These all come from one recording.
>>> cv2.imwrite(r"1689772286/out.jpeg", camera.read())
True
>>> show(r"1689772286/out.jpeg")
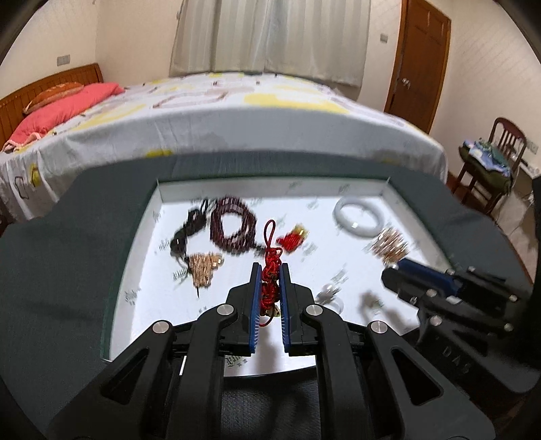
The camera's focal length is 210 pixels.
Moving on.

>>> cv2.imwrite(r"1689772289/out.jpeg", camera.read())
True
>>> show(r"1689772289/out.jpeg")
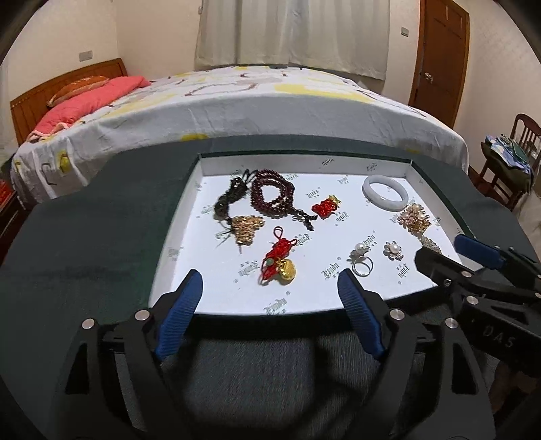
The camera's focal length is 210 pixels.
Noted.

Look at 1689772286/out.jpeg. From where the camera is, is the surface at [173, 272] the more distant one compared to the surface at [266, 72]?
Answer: No
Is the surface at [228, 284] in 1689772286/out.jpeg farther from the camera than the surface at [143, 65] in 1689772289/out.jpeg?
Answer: No
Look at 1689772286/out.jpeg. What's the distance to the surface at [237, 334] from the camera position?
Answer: 7 cm
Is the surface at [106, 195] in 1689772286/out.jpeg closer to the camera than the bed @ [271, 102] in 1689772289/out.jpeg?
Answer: Yes
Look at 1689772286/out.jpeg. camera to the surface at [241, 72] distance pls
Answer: 137 cm
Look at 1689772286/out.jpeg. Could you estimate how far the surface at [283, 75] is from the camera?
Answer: 142 cm
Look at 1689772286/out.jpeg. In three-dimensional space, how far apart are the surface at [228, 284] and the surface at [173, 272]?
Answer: 5 cm
